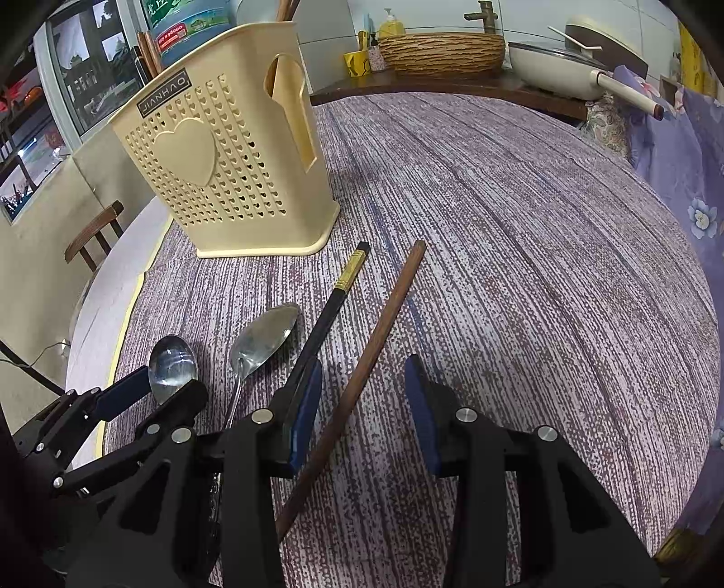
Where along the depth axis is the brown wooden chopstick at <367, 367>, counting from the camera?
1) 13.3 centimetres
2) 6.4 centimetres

1) 13.3 centimetres

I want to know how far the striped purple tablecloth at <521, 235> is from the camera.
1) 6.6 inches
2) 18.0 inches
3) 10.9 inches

1) 6.6 inches

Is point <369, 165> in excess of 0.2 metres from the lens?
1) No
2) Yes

2) Yes

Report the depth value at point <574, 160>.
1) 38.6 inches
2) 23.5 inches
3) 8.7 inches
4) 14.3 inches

3) 8.7 inches

